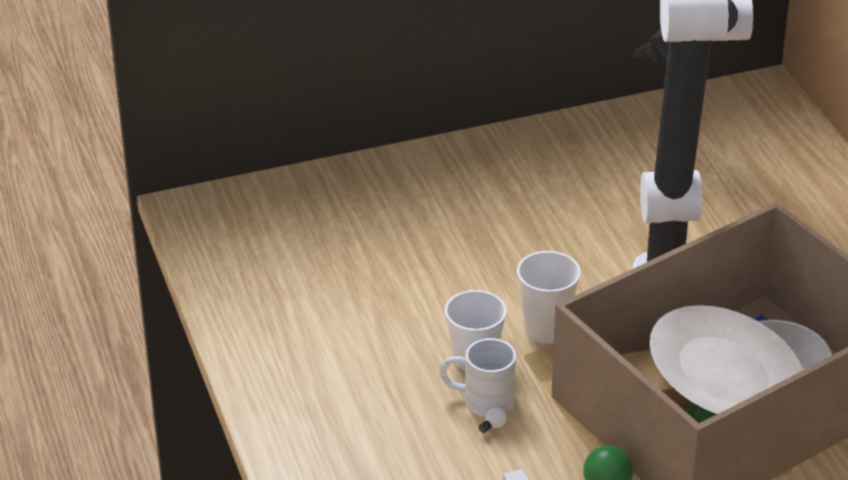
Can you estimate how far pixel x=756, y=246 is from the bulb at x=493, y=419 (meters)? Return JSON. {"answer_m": 0.48}
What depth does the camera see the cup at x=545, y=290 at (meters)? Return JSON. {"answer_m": 3.07}
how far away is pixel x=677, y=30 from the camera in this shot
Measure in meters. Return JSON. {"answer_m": 2.86}
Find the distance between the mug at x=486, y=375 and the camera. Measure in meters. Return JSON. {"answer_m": 2.98}
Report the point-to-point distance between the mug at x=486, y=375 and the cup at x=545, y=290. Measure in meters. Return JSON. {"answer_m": 0.17}
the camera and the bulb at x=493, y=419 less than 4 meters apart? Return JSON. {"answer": true}
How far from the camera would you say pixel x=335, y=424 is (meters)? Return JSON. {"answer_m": 3.02}
